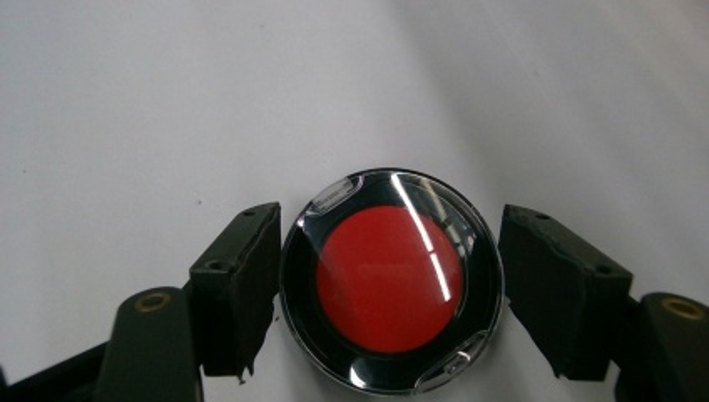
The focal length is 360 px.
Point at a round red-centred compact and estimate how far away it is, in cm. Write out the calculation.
Pixel: (392, 280)
Opposite edges: (281, 282), (502, 282)
Span in the image = 502 - 281 = 221 px
Physical span: about 5.0 cm
Distance from the camera = focal length * physical span / span in the image = 360 * 5.0 / 221 = 8.1 cm
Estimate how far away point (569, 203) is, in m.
0.11
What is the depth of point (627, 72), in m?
0.13
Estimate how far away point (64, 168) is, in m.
0.12
